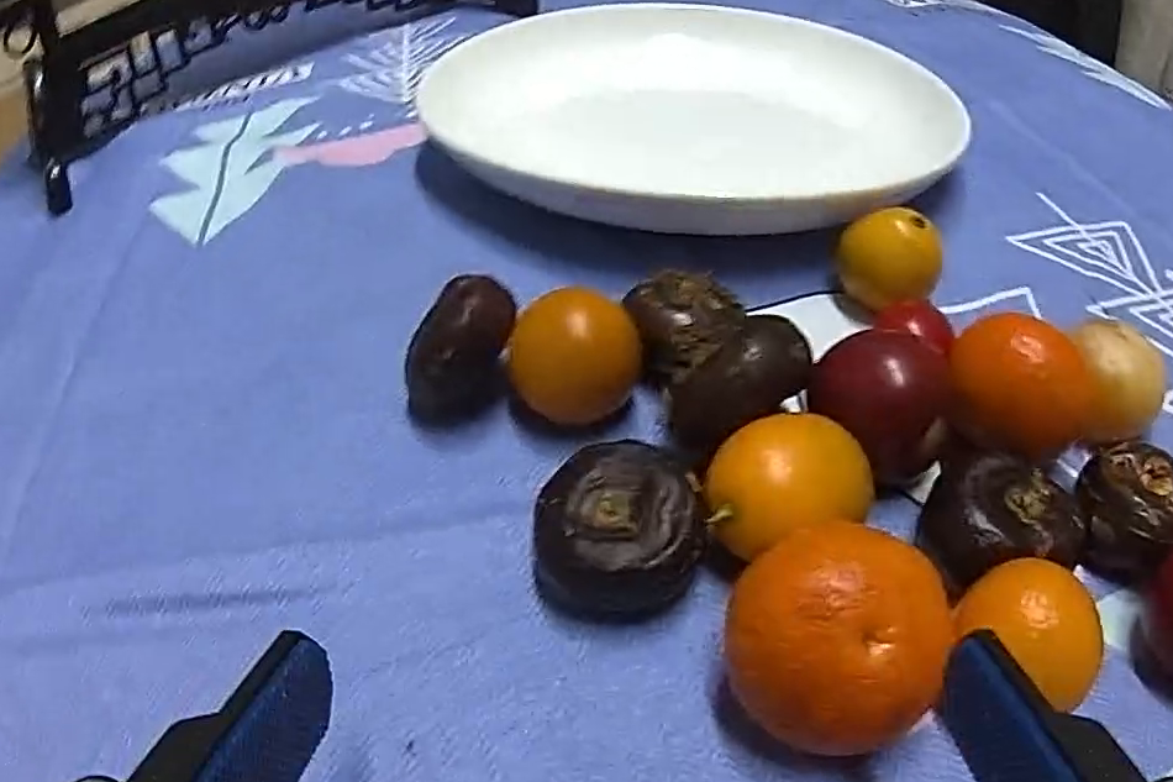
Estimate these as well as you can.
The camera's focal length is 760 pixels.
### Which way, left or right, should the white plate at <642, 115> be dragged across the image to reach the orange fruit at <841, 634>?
right

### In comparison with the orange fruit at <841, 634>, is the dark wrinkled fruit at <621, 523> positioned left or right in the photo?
left

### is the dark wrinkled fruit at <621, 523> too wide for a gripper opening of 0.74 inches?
Yes

